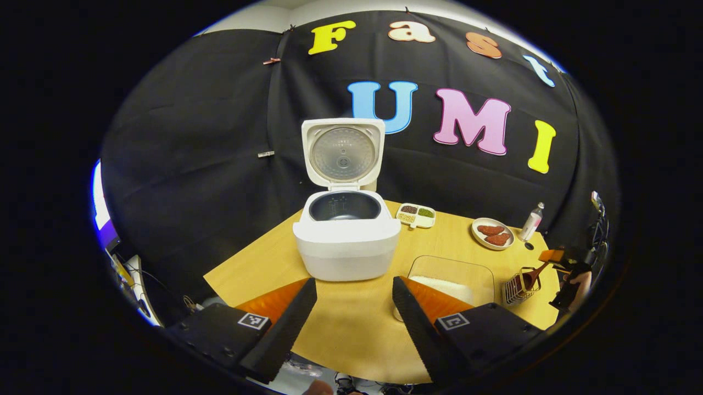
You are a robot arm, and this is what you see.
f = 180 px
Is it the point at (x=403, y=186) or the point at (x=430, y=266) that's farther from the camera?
the point at (x=403, y=186)
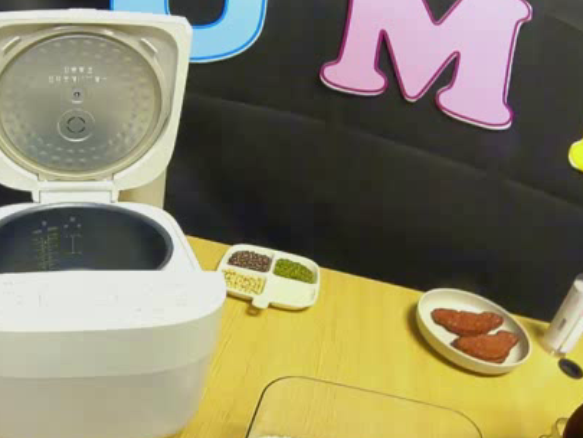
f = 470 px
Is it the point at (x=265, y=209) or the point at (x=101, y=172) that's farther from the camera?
the point at (x=265, y=209)
